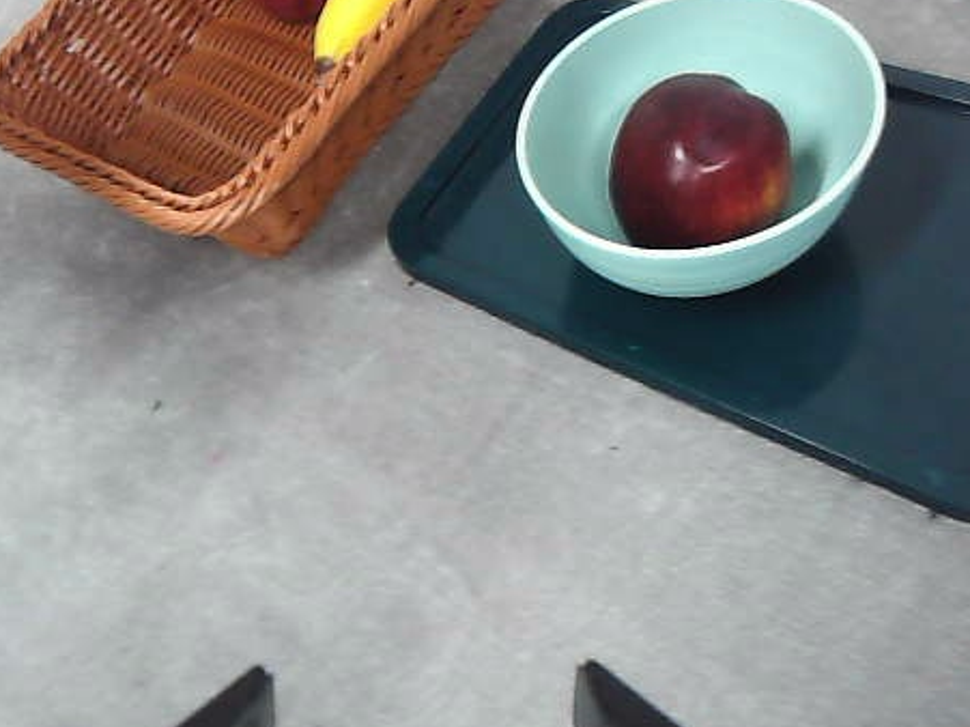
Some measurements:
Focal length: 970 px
[request] How far away along the pointing direction is the teal bowl @ x=700, y=272 from the gripper fingertips?
A) 105 millimetres
B) 211 millimetres
C) 427 millimetres
[reply] B
[request] What does the arm have to do, in the gripper's frame, to bring its fingertips to the wicker basket @ x=198, y=115?
A) left 111 millimetres, then up 59 millimetres, then forward 415 millimetres
B) right 111 millimetres, then up 59 millimetres, then forward 415 millimetres
C) right 111 millimetres, then down 59 millimetres, then forward 415 millimetres
D) left 111 millimetres, then down 59 millimetres, then forward 415 millimetres
[reply] A
[request] How far must you still advance to be level with the dark tray @ x=921, y=358?
A) 94 millimetres
B) 141 millimetres
C) 213 millimetres
[reply] C
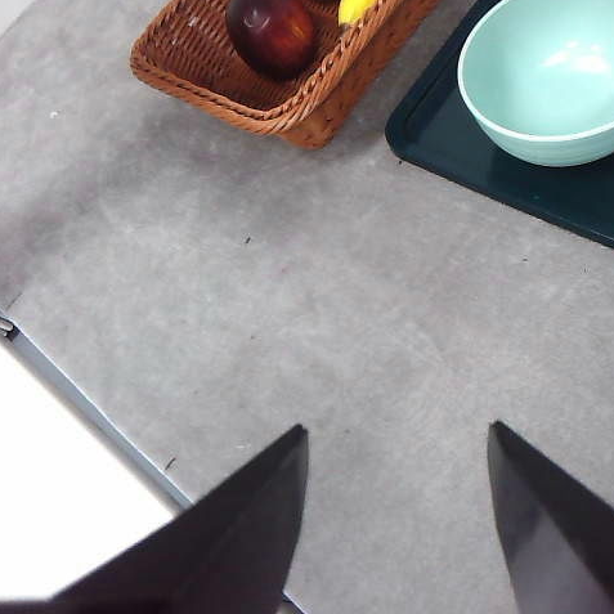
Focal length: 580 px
[request] How far away along the pointing direction is the plum @ x=272, y=32 from the gripper fingertips?
A) 748 millimetres
B) 1552 millimetres
C) 174 millimetres
D) 361 millimetres
[reply] D
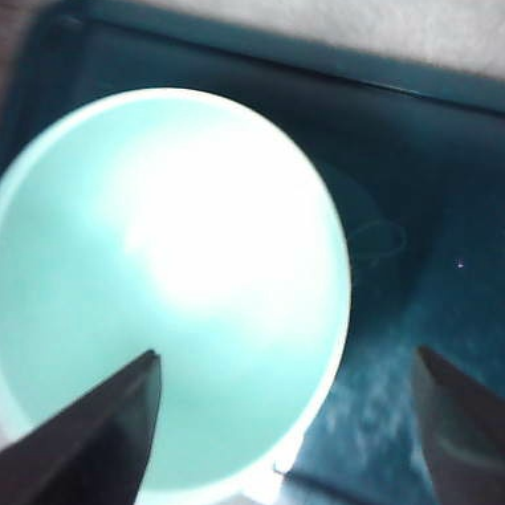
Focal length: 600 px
[request] How far away along the pointing direction is the bowl @ x=162, y=293 from the gripper fingertips?
A) 103 millimetres
B) 56 millimetres
C) 31 millimetres
[reply] A
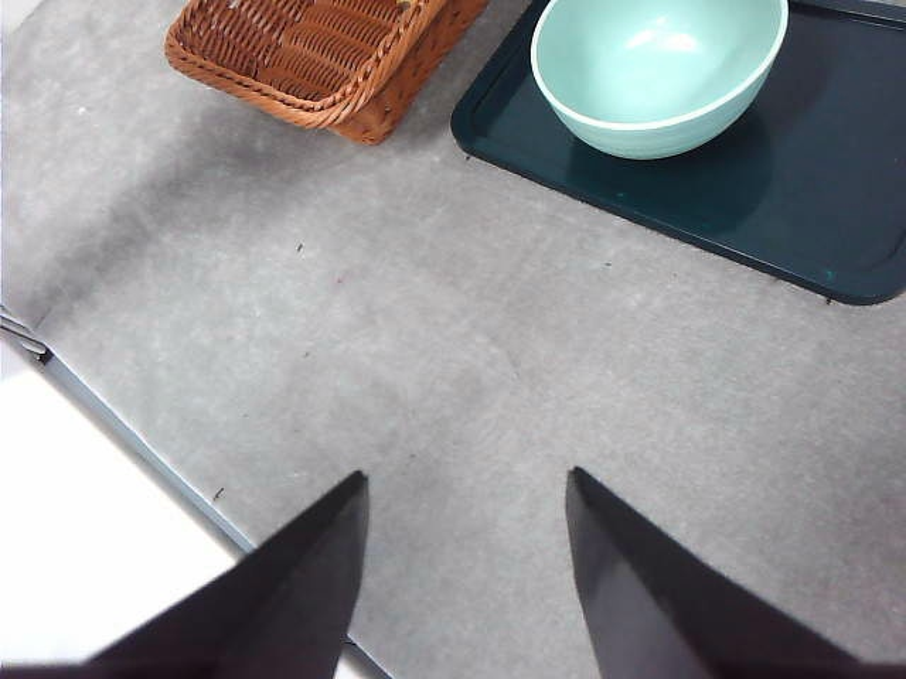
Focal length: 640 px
[request] How far away along the pointing direction is the bowl @ x=658, y=72 from the gripper fingertips?
A) 70 millimetres
B) 292 millimetres
C) 34 millimetres
D) 143 millimetres
[reply] B
